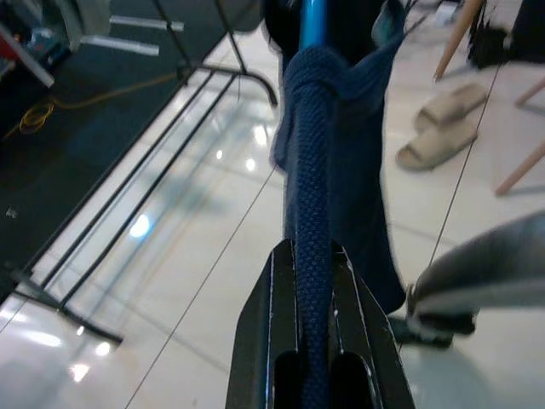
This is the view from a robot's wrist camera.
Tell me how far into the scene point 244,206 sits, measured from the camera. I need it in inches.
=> Roughly 41.5 in.
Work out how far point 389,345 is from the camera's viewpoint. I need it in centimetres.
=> The camera is 6.5 cm from point 389,345.
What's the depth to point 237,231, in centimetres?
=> Somewhere near 101.2 cm.
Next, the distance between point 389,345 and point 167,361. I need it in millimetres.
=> About 915 mm.
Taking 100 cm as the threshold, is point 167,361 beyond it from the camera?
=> no
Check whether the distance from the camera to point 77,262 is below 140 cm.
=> yes
